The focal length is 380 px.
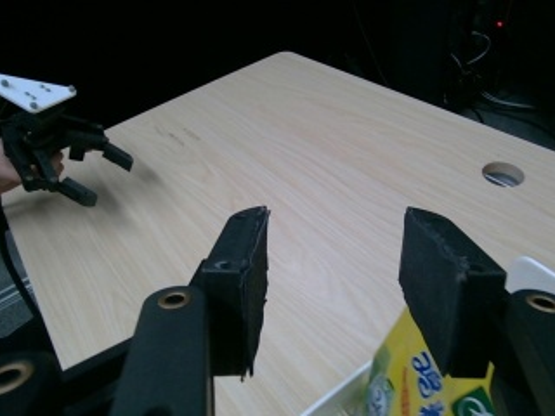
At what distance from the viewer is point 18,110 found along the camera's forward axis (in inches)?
17.80

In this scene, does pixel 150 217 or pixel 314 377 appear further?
pixel 150 217

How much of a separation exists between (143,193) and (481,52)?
63.07 inches

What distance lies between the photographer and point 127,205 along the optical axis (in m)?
0.530

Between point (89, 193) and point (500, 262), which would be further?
point (89, 193)

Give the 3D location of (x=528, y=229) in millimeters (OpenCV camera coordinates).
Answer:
(274, 24, 396)

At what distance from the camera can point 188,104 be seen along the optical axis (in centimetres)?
71.7

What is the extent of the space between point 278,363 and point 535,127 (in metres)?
1.727

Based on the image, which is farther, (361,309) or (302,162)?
(302,162)

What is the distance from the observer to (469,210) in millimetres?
427

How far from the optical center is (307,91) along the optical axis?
0.684 metres

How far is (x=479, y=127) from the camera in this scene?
1.761 ft

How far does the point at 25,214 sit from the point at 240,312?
1.950 ft

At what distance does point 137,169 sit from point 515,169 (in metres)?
0.535

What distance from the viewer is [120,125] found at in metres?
0.698

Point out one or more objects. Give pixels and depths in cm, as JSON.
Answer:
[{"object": "pouch", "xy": [417, 383], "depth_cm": 18.0}]

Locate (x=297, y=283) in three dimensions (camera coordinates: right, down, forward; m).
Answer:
(0.021, 0.079, 0.393)

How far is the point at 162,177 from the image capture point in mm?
563
